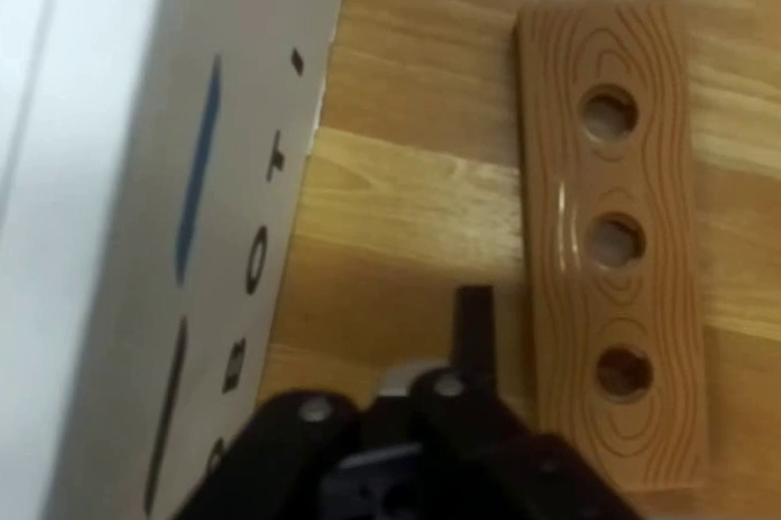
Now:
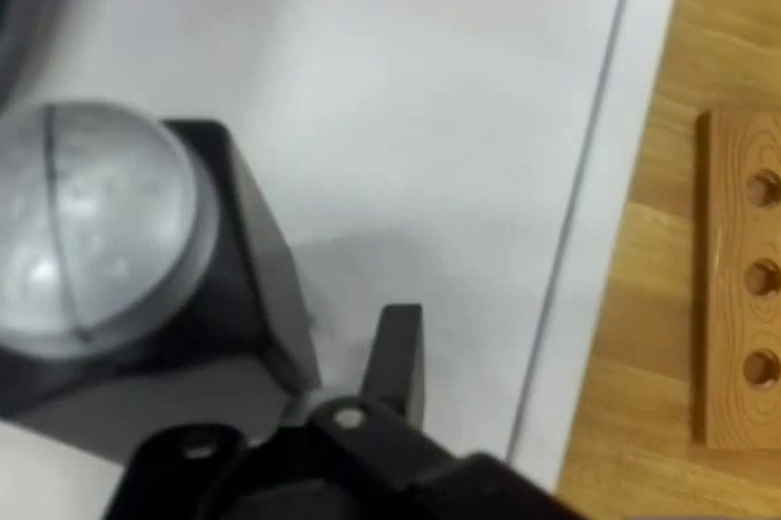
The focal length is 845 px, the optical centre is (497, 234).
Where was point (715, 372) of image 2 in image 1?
[550, 380]
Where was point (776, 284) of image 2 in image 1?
[639, 249]
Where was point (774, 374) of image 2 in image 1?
[645, 379]
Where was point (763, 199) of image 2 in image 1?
[615, 129]
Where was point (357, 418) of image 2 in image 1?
on the gripper
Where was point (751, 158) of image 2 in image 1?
[585, 69]
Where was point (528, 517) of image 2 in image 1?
on the gripper
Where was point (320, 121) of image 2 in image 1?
out of view
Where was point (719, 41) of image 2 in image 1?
out of view
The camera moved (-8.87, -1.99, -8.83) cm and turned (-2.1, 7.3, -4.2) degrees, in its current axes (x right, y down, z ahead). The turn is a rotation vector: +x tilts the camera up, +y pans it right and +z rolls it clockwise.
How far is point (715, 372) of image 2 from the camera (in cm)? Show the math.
Match in image 1: (550, 380)
Lens distortion: small
Corrected for the turn = (550, 380) rotated by (2.1, -7.3, 4.2) degrees = (433, 348)
Disparity in x = 433 - 715 = -282 px
Pixels from centre = 433 - 497 = -64 px
Depth = (focal length × move right - pixels from centre × move ahead) / disparity = (845 × (-8.87) - (-64) × (-8.83)) / (-282) = (-7495.15 - 565.12) / (-282) = -8060.27 / (-282) = 28.6 cm
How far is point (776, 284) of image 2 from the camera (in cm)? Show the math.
Match in image 1: (639, 249)
Lens distortion: small
Corrected for the turn = (639, 249) rotated by (2.1, -7.3, 4.2) degrees = (530, 224)
Disparity in x = 530 - 776 = -246 px
Pixels from centre = 530 - 497 = 33 px
Depth = (focal length × move right - pixels from centre × move ahead) / disparity = (845 × (-8.87) - 33 × (-8.83)) / (-246) = (-7495.15 - (-291.39)) / (-246) = -7203.76 / (-246) = 29.3 cm
